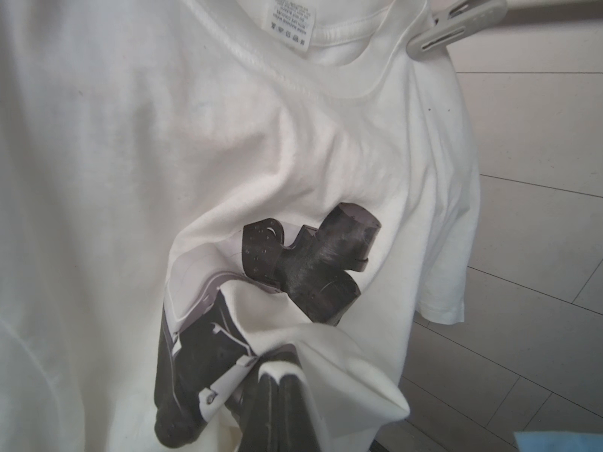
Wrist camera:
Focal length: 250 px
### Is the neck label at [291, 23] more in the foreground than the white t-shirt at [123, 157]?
No

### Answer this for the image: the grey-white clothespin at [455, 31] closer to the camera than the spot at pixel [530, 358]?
Yes

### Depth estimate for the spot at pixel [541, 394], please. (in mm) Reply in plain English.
Roughly 401 mm.

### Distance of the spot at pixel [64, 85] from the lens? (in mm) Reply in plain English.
Roughly 89 mm.

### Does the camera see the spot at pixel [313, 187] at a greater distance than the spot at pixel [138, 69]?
Yes

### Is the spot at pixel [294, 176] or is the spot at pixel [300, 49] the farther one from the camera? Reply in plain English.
The spot at pixel [300, 49] lies farther out.

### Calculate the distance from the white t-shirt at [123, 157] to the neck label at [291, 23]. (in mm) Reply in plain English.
Best guess: 129 mm.

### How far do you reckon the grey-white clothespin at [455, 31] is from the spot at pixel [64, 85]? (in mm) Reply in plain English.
It comes to 253 mm.

